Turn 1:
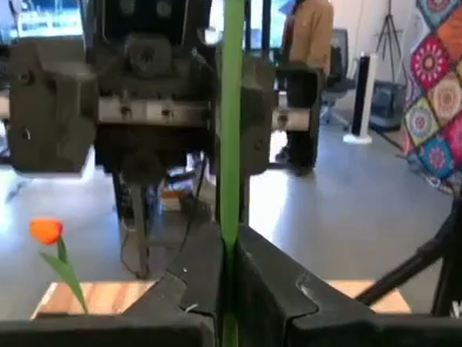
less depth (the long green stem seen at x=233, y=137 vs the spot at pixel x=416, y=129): the long green stem seen at x=233, y=137
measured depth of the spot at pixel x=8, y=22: 417.9 centimetres
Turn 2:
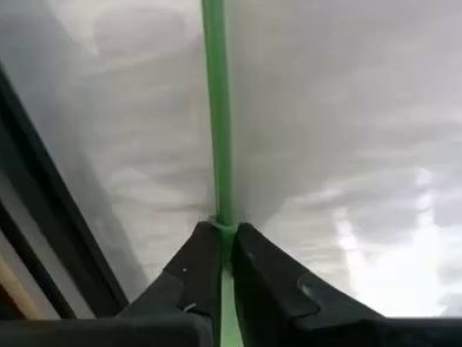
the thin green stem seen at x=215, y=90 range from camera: 8.6 centimetres
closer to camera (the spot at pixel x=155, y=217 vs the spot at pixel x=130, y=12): the spot at pixel x=130, y=12
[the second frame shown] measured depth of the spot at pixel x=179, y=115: 9.1 centimetres
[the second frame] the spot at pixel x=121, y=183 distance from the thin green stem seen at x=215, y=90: 3.8 centimetres
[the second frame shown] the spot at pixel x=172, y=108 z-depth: 9.0 centimetres
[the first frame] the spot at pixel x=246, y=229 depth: 10.0 centimetres
